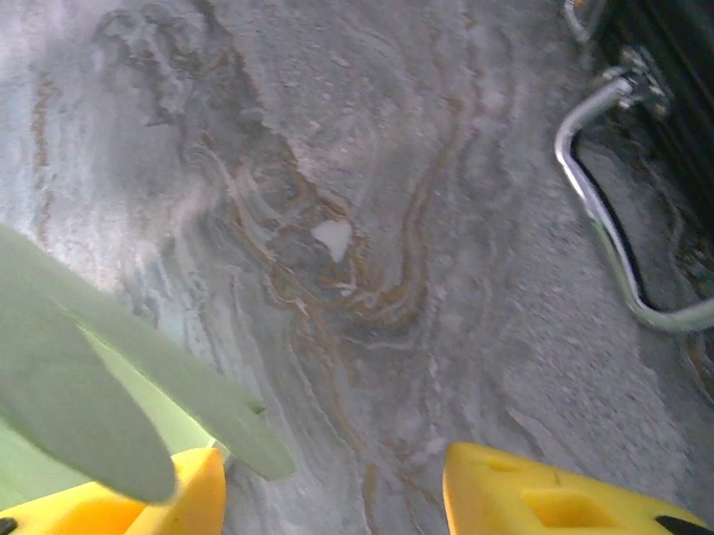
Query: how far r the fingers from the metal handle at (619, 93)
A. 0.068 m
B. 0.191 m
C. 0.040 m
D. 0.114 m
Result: B
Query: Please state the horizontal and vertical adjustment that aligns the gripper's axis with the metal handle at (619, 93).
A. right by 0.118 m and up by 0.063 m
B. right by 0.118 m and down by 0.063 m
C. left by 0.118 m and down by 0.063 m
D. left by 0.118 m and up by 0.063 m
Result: A
